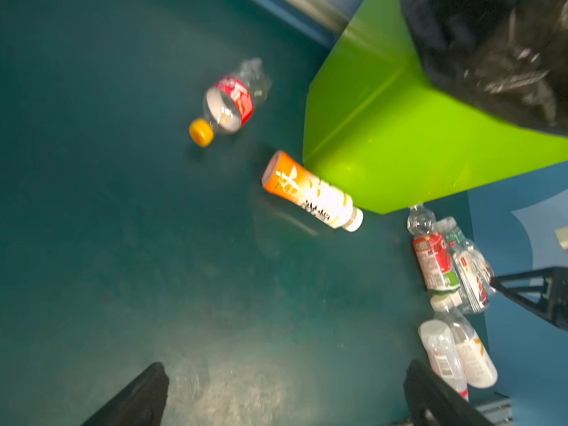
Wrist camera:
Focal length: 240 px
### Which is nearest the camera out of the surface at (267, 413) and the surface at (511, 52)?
The surface at (511, 52)

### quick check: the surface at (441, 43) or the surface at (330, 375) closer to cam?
The surface at (441, 43)

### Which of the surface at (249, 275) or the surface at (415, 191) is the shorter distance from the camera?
The surface at (249, 275)

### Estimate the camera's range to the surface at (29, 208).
About 25.8 cm

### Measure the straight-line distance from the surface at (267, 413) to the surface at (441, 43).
About 43.8 cm

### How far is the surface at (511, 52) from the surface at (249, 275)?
About 34.4 cm

